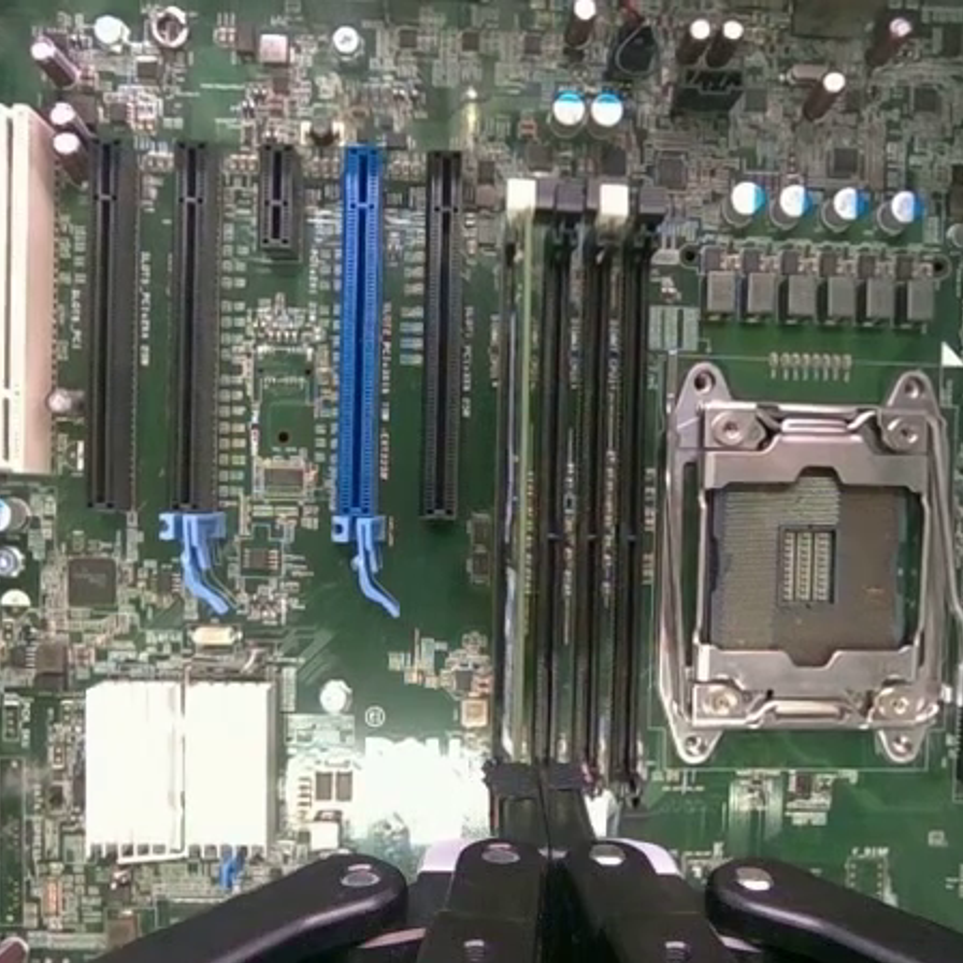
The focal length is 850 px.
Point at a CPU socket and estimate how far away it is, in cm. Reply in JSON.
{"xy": [811, 600], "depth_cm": 22.1}
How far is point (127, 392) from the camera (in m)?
0.213
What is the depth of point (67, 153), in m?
0.201
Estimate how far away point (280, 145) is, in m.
0.205
